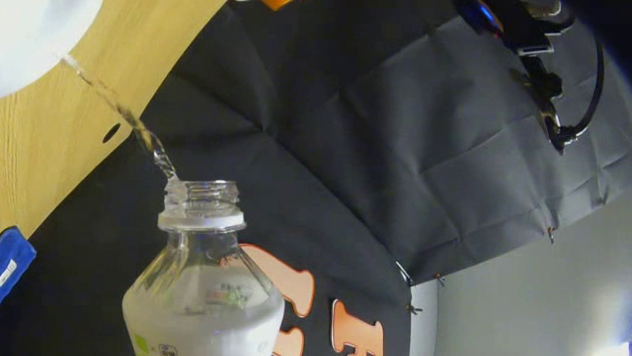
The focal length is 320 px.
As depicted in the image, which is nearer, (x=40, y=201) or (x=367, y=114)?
(x=40, y=201)

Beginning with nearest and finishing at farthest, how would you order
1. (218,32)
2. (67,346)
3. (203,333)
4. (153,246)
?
(203,333)
(67,346)
(153,246)
(218,32)

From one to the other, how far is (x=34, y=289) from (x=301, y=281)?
0.62 metres

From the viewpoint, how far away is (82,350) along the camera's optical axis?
31.8 centimetres

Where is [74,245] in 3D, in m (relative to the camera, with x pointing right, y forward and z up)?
(-0.419, 0.423, -0.123)

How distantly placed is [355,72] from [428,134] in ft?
1.08

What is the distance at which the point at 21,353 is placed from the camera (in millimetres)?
239

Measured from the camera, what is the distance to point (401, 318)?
120.7 cm

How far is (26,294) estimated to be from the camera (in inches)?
12.10

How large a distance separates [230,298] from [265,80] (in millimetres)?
885

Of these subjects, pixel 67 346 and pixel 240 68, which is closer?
pixel 67 346

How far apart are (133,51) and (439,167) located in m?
1.03

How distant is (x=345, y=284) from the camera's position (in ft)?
3.08

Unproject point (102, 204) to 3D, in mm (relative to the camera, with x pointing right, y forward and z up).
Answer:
(-403, 500, -45)

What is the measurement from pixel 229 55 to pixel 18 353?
0.93m

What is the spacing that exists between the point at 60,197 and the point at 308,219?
0.66m

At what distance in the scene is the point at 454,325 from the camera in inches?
57.91

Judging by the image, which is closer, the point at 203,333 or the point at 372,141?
the point at 203,333

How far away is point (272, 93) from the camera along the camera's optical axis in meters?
0.92

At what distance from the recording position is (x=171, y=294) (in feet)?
0.26

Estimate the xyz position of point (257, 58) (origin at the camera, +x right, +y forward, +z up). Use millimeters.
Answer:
(-137, 860, 401)

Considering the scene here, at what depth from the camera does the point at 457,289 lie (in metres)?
1.59

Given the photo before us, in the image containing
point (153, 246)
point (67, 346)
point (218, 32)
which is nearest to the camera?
point (67, 346)
